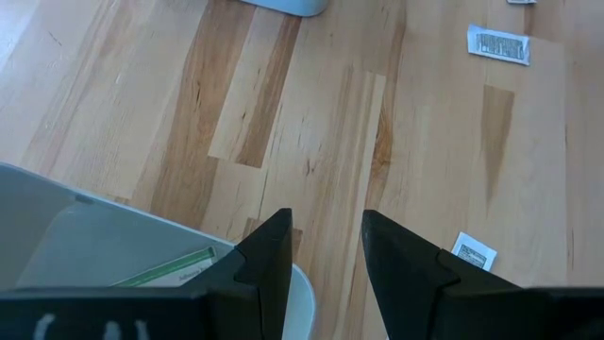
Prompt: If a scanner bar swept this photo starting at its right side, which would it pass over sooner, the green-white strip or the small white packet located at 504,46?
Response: the small white packet

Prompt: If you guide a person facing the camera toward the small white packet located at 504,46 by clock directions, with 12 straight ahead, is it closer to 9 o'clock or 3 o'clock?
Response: 9 o'clock

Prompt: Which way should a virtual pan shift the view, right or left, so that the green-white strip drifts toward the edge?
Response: right

